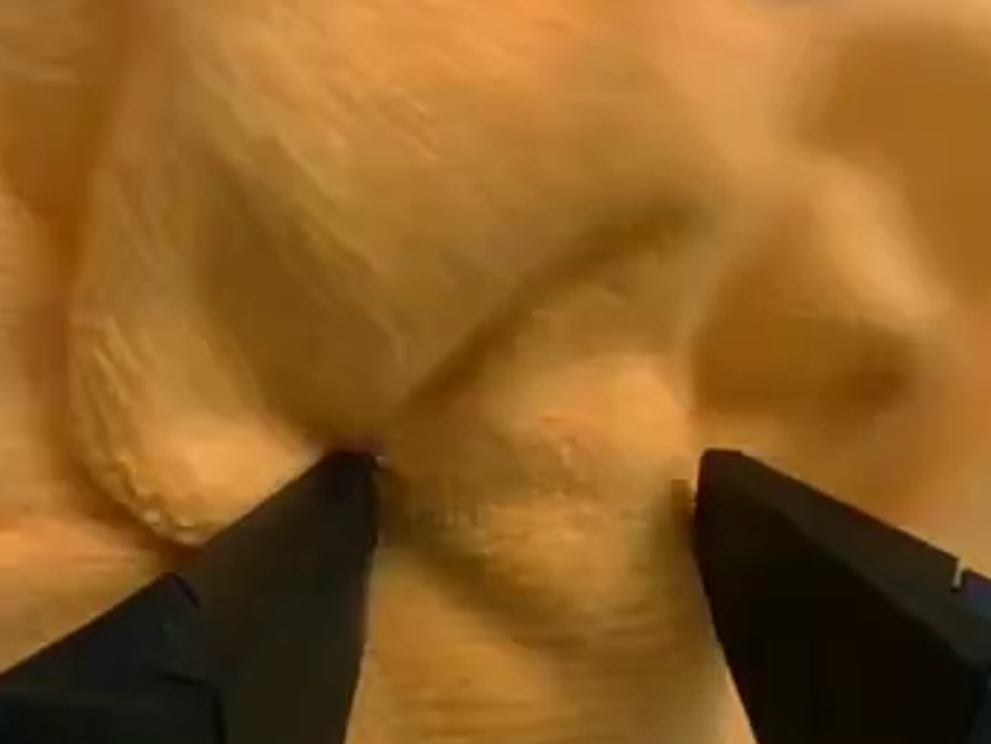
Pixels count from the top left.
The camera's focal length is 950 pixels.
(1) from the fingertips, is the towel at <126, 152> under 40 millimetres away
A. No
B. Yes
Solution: A
